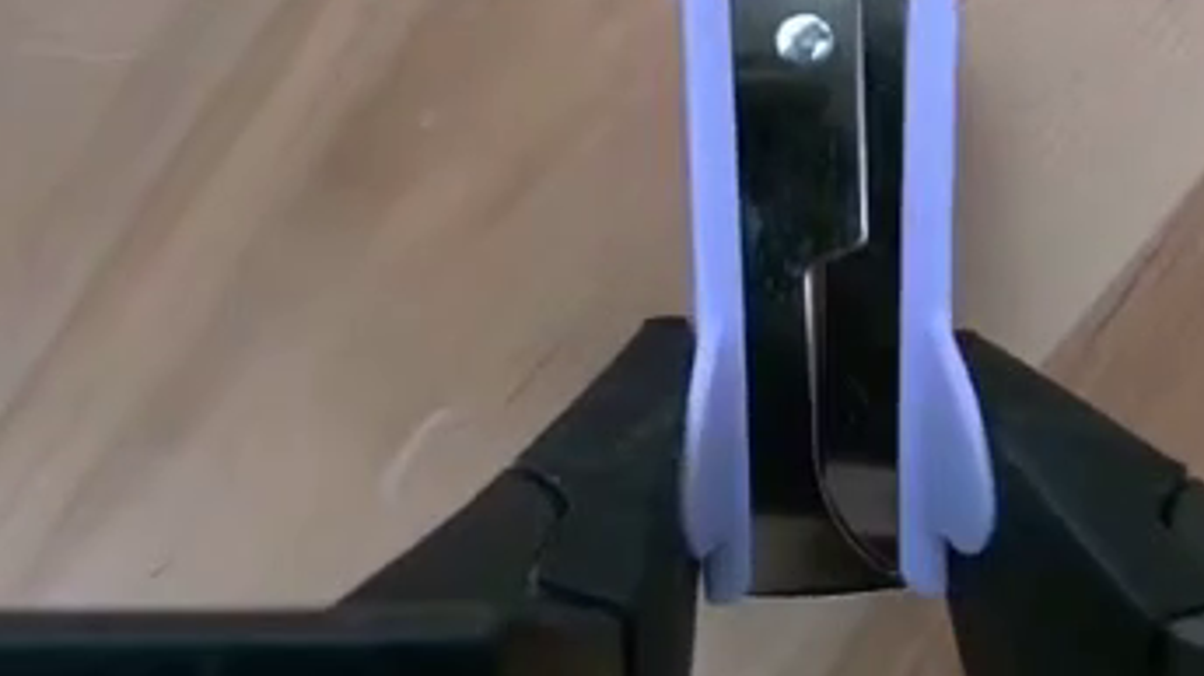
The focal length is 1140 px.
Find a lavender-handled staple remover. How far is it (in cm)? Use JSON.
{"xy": [834, 443], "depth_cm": 9.4}
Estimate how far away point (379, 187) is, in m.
0.101
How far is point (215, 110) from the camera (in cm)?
9.7
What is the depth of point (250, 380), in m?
0.103
